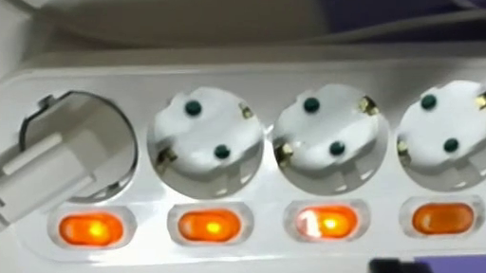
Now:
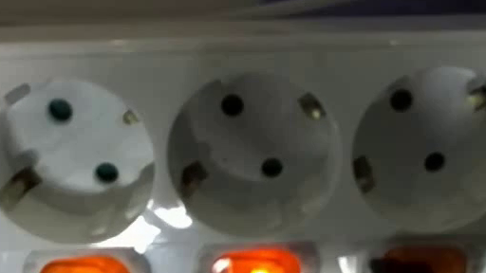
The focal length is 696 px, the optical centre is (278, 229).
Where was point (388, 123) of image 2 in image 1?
[420, 118]
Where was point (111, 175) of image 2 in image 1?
[224, 154]
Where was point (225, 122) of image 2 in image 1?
[306, 117]
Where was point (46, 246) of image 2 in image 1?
[185, 202]
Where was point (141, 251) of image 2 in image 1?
[248, 205]
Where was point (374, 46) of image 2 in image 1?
[413, 68]
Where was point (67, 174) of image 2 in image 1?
[195, 153]
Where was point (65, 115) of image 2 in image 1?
[196, 111]
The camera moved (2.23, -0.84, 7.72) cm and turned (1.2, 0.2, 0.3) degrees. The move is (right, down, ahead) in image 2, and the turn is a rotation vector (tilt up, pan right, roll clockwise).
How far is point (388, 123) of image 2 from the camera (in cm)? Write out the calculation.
In image 1: (420, 118)
Lens distortion: small
Without the rotation = (420, 118) rotated by (-1.2, -0.2, -0.3) degrees = (416, 132)
Disparity in x = 416 − 388 = 28 px
Pixels from centre = 416 − 278 = 138 px
Depth = (focal length × move right − pixels from centre × move ahead) ÷ disparity = (696 × 2.23 − 138 × 7.72) ÷ 28 = (1552.08 − 1065.36) ÷ 28 = 486.72 ÷ 28 = 17.4 cm
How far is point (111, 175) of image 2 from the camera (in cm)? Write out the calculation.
In image 1: (224, 154)
Lens distortion: small
Without the rotation = (224, 154) rotated by (-1.2, -0.2, -0.3) degrees = (221, 169)
Disparity in x = 221 − 111 = 110 px
Pixels from centre = 221 − 278 = -57 px
Depth = (focal length × move right − pixels from centre × move ahead) ÷ disparity = (696 × 2.23 − (-57) × 7.72) ÷ 110 = (1552.08 − (-440.04)) ÷ 110 = 1992.12 ÷ 110 = 18.1 cm
